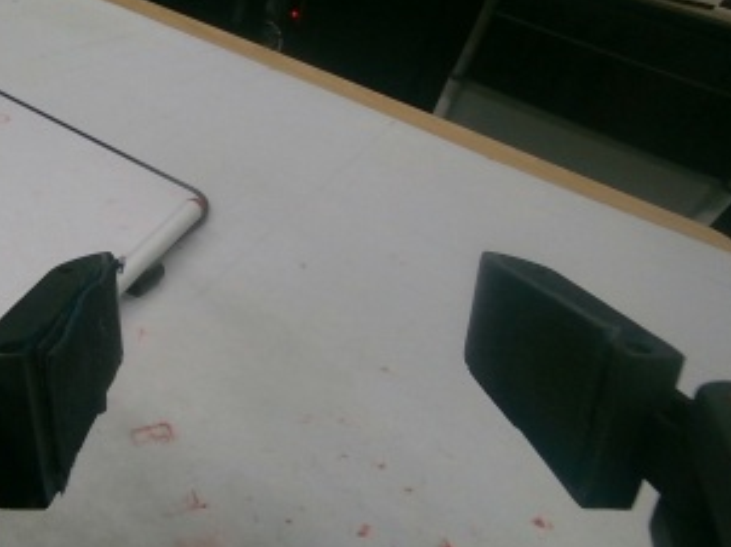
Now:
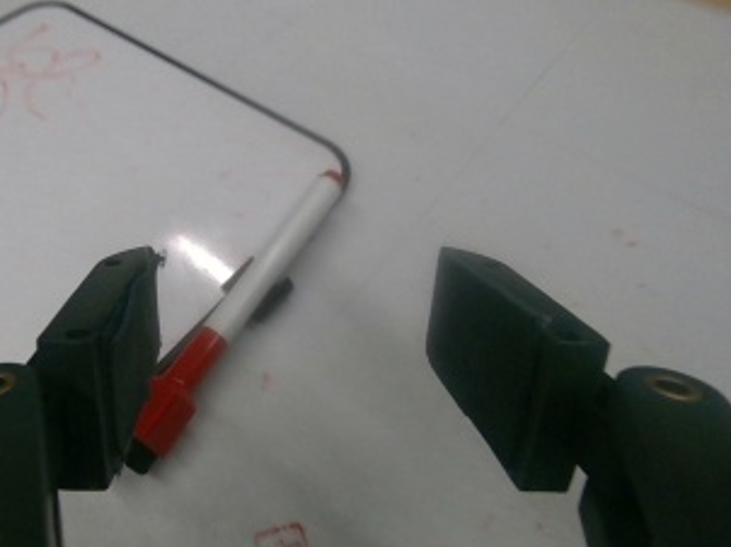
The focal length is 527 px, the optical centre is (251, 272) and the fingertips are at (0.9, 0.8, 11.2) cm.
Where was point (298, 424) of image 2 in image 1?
[167, 361]
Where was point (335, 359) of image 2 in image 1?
[195, 321]
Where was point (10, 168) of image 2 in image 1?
out of view
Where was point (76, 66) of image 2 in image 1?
out of view
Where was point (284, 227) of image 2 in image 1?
[157, 235]
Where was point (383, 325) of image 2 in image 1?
[236, 305]
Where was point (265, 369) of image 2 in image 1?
[140, 326]
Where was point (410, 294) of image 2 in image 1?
[253, 286]
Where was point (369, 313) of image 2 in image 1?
[221, 294]
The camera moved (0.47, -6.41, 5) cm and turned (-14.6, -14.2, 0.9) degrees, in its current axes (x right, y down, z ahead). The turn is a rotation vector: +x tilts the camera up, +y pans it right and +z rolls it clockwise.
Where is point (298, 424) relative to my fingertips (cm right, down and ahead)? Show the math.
In image 1: (167, 361)
Lens distortion: small
With the camera's turn undone = (167, 361) rotated by (14.6, 14.2, -0.9) degrees = (300, 225)
Parallax in y = 225 - 424 = -199 px
Pixels from centre = 225 - 272 = -47 px
Depth = (focal length × move down - pixels from centre × move ahead) / parallax = (527 × (-6.41) - (-47) × 5) / (-199) = (-3378.07 - (-235)) / (-199) = -3143.07 / (-199) = 15.8 cm
Right of the camera = (x - centre x) × depth / focal length = (298 - 251) × 15.8 / 527 = 1.4 cm
Down from the camera = (y - centre y) × depth / focal length = (424 - 272) × 15.8 / 527 = 4.6 cm
From the fingertips = (right, down, depth) - fingertips = (1.4, 4.6, 15.8) - (0.9, 0.8, 11.2) = (0.5, 3.8, 4.6) cm
Is that point where the fingertips would close? no
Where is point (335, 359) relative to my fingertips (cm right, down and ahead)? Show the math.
In image 1: (195, 321)
Lens distortion: small
With the camera's turn undone = (195, 321) rotated by (14.6, 14.2, -0.9) degrees = (327, 185)
Parallax in y = 185 - 359 = -174 px
Pixels from centre = 185 - 272 = -87 px
Depth = (focal length × move down - pixels from centre × move ahead) / parallax = (527 × (-6.41) - (-87) × 5) / (-174) = (-3378.07 - (-435)) / (-174) = -2943.07 / (-174) = 16.9 cm
Right of the camera = (x - centre x) × depth / focal length = (335 - 251) × 16.9 / 527 = 2.7 cm
Down from the camera = (y - centre y) × depth / focal length = (359 - 272) × 16.9 / 527 = 2.8 cm
From the fingertips = (right, down, depth) - fingertips = (2.7, 2.8, 16.9) - (0.9, 0.8, 11.2) = (1.8, 2.0, 5.7) cm
Is that point where the fingertips would close? no
